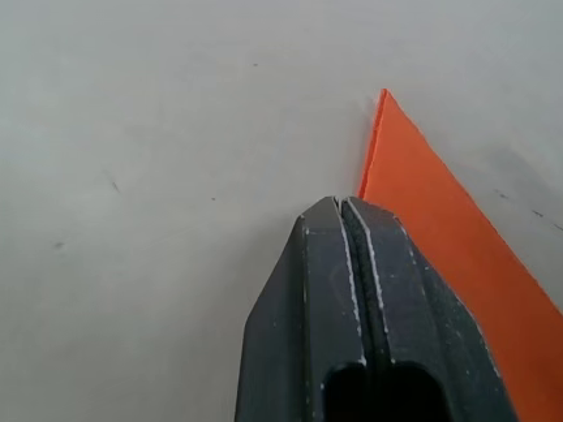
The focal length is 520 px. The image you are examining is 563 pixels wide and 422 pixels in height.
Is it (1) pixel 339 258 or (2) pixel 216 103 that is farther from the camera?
(2) pixel 216 103

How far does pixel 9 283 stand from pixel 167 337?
0.092 ft

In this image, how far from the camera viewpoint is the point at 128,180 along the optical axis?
0.345 ft

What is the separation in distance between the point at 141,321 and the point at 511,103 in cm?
12.7

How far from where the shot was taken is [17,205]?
9.7 centimetres

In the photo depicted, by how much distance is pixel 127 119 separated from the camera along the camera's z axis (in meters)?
0.114

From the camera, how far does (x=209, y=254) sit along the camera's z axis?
0.331 feet

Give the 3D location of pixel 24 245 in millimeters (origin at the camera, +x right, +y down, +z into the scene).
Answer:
(-46, 6, 93)

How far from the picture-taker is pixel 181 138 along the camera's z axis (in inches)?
4.51

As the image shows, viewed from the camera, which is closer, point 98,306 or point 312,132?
point 98,306

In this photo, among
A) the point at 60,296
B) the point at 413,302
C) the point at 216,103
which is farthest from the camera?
the point at 216,103

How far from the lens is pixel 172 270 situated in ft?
0.320

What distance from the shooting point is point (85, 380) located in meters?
0.084

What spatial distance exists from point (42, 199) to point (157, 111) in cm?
3.2

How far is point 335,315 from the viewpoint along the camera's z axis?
2.43 inches

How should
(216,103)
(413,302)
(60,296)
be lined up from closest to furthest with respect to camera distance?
(413,302) < (60,296) < (216,103)

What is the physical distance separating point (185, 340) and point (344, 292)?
0.038 meters

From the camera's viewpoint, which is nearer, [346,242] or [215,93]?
[346,242]

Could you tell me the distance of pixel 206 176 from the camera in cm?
11.1

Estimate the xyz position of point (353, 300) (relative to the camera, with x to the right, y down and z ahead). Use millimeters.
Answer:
(9, 11, 64)

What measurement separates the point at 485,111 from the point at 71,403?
0.423 ft

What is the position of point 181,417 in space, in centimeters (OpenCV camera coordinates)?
(-1.6, 3.3, 8.4)
